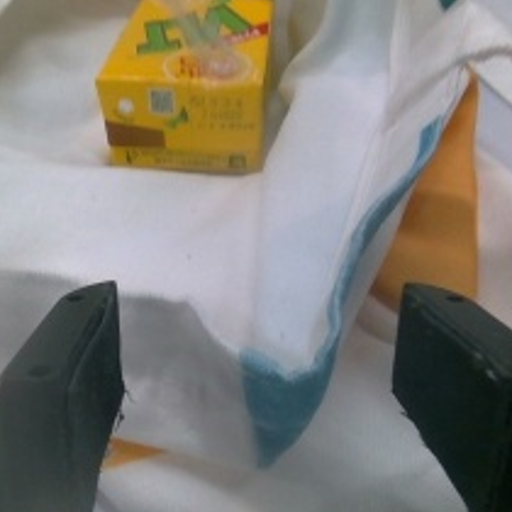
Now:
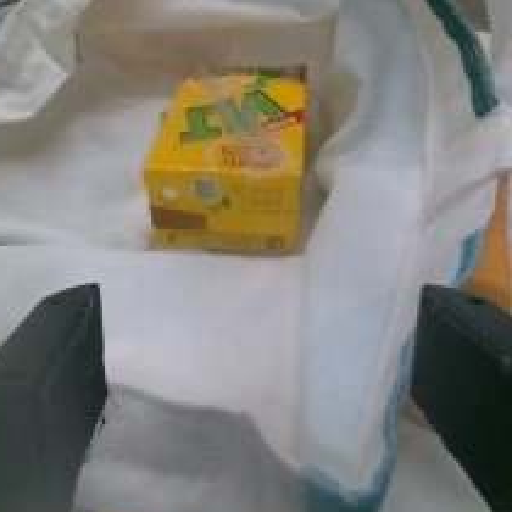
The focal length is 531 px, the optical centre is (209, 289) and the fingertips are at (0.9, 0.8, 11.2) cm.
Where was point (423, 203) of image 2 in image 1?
[385, 107]
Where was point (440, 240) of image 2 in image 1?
[399, 137]
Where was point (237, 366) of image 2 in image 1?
[191, 277]
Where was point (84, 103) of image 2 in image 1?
[38, 22]
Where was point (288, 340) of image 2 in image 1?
[244, 250]
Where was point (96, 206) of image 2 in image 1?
[50, 126]
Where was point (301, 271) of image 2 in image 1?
[260, 187]
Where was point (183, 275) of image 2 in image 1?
[139, 191]
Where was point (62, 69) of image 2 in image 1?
out of view
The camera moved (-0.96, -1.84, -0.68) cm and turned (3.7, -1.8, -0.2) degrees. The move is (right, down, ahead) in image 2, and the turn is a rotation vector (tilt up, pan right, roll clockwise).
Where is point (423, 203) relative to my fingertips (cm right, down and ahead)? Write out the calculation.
Match in image 1: (385, 107)
Lens distortion: small
Without the rotation = (385, 107) rotated by (-3.7, 1.8, 0.2) degrees = (401, 143)
Parallax in y = 143 - 203 = -60 px
Pixels from centre = 143 - 289 = -146 px
Depth = (focal length * move down - pixels from centre * move ahead) / parallax = (531 * (-1.84) - (-146) * (-0.68)) / (-60) = (-977.04 - 99.28) / (-60) = -1076.32 / (-60) = 17.9 cm
Right of the camera = (x - centre x) * depth / focal length = (423 - 209) * 17.9 / 531 = 7.2 cm
Down from the camera = (y - centre y) * depth / focal length = (203 - 289) * 17.9 / 531 = -2.9 cm
Offset = (right, down, depth) - fingertips = (7.2, -2.9, 17.9) - (0.9, 0.8, 11.2) = (6.3, -3.7, 6.7) cm
Between the fingers? no
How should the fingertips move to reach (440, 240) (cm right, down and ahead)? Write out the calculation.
Match in image 1: (399, 137)
Lens distortion: small
Without the rotation = (399, 137) rotated by (-3.7, 1.8, 0.2) degrees = (415, 173)
Parallax in y = 173 - 240 = -67 px
Pixels from centre = 173 - 289 = -116 px
Depth = (focal length * move down - pixels from centre * move ahead) / parallax = (531 * (-1.84) - (-116) * (-0.68)) / (-67) = (-977.04 - 78.88) / (-67) = -1055.92 / (-67) = 15.8 cm
Right of the camera = (x - centre x) * depth / focal length = (440 - 209) * 15.8 / 531 = 6.9 cm
Down from the camera = (y - centre y) * depth / focal length = (240 - 289) * 15.8 / 531 = -1.5 cm
Offset = (right, down, depth) - fingertips = (6.9, -1.5, 15.8) - (0.9, 0.8, 11.2) = (6.0, -2.3, 4.6) cm
Between the fingers? no
